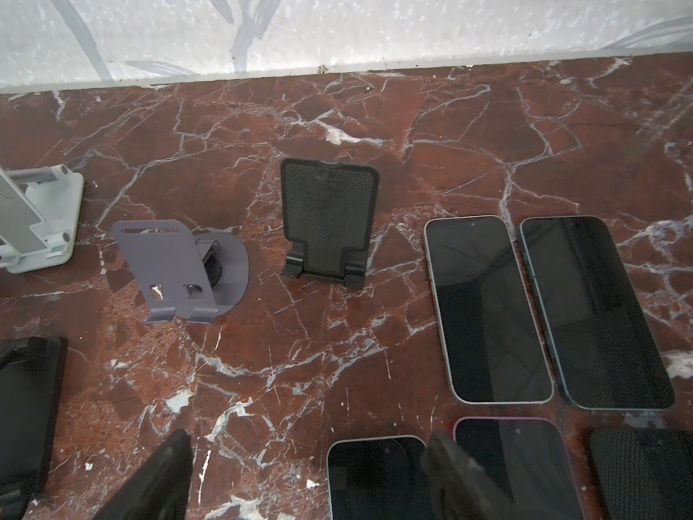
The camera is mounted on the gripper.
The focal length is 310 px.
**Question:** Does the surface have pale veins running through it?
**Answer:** Yes, it has pale veins.

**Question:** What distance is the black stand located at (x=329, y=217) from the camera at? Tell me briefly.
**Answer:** Maybe 9.2 in.

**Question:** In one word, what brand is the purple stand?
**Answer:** Unknown

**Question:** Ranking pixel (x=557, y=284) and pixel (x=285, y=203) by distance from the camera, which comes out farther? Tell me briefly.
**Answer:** Pixel (x=557, y=284) is deeper.

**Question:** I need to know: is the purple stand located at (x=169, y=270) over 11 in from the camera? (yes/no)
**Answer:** no

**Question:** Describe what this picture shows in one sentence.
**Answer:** Several phones with dark screens and a few small phone stands are laid out on a reddish-brown marbled surface, with dark gripper fingers at the bottom edge.

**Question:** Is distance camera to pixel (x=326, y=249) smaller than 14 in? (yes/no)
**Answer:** yes

